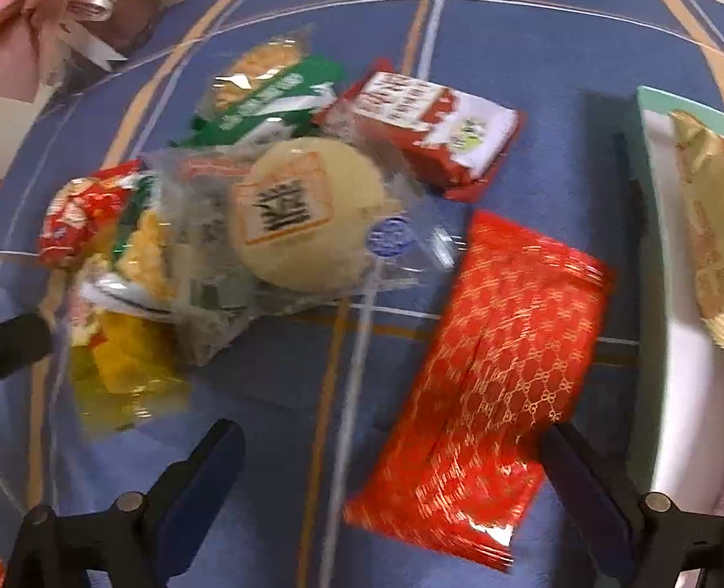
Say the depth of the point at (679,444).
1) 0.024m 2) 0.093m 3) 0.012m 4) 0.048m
2) 0.093m
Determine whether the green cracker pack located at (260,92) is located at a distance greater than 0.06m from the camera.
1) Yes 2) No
1) Yes
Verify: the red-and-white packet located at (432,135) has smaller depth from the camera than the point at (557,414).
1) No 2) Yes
1) No
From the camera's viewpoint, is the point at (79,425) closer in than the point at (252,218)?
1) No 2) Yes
1) No
